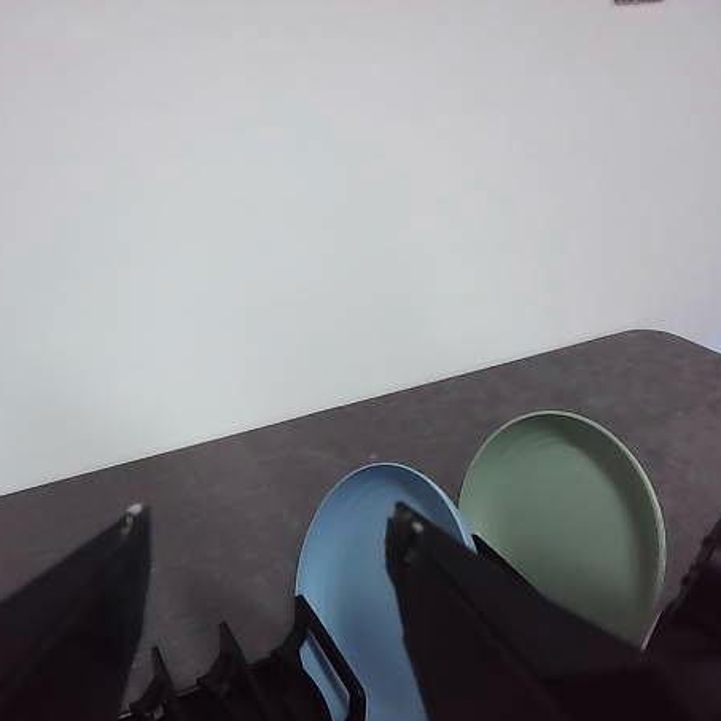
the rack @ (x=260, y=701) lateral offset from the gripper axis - 0.007 m left.
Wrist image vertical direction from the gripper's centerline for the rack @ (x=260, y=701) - Down.
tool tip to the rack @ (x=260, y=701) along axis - 0.280 m.
